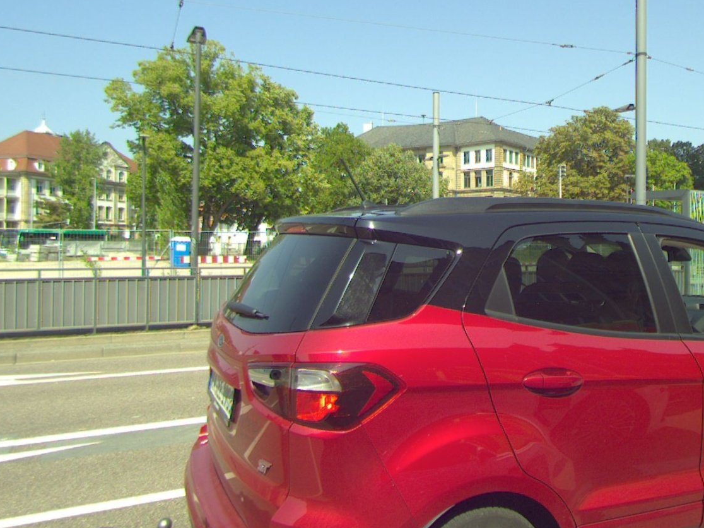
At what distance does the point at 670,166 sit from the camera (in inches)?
2691

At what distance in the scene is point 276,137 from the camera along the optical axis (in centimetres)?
6787

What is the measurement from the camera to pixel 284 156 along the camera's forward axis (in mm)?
63276

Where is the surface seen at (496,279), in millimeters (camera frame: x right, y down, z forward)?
(487, 51, 2062)

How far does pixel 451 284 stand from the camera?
209 cm

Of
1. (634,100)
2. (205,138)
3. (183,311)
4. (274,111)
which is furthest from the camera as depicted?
(274,111)

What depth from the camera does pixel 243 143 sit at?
63.1 metres

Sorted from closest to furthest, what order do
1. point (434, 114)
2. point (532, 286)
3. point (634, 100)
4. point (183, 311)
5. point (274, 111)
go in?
point (532, 286) < point (183, 311) < point (634, 100) < point (434, 114) < point (274, 111)

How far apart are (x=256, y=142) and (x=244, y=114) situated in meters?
3.24

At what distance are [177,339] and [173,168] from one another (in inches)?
2058

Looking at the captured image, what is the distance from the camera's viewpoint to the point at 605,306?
2663 millimetres

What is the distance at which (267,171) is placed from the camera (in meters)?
62.5

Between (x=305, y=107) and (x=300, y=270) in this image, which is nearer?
(x=300, y=270)

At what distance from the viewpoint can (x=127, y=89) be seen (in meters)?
59.1

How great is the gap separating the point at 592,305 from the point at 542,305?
422 millimetres

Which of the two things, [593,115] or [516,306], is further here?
[593,115]

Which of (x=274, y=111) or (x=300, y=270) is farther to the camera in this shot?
(x=274, y=111)

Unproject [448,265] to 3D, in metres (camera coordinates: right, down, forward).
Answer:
(0.31, 0.01, 1.96)

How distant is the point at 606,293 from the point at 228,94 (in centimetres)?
5906

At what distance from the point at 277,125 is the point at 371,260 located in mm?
71131

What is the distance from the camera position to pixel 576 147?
74.6m

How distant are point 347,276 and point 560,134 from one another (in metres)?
80.1

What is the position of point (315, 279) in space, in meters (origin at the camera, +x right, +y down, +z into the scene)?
(-0.11, 0.04, 1.94)
